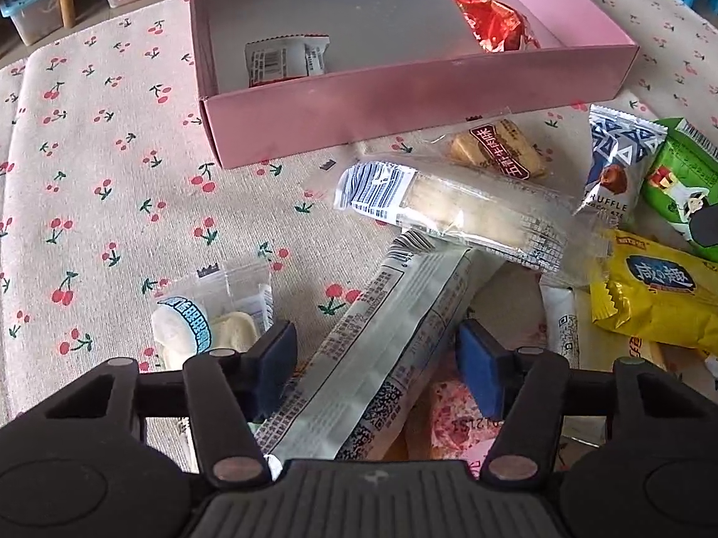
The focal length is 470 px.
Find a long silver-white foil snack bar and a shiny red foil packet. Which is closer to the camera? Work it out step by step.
Long silver-white foil snack bar: pixel (379, 350), depth ~ 13.2 cm
Shiny red foil packet: pixel (495, 23), depth ~ 26.2 cm
Depths: 13.2 < 26.2
Closer: long silver-white foil snack bar
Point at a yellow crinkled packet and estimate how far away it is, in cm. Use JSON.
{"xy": [673, 294], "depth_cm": 15.3}
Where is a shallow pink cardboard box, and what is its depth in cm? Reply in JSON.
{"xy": [416, 104], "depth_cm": 22.4}
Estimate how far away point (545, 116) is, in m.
0.26
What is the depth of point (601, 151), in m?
0.19
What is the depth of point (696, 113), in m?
0.28
